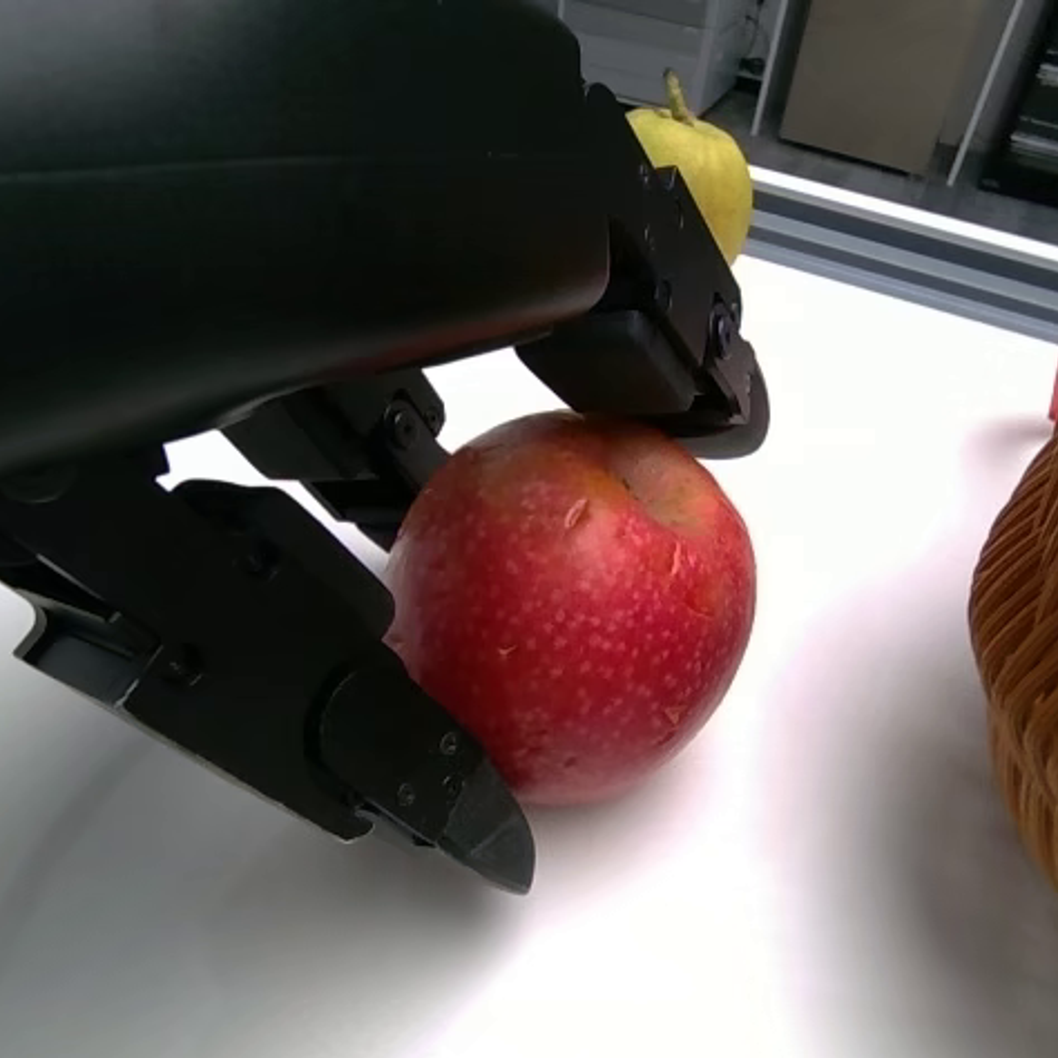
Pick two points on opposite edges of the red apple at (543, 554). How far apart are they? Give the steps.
Actual span ≈ 5.8 cm
Endpoints: (456, 454), (697, 730)
Apparent span = √((697 − 456)² + (730 − 454)²) = 366 px
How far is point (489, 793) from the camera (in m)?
0.116
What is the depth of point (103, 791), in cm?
16.0
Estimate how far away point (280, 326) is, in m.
0.066
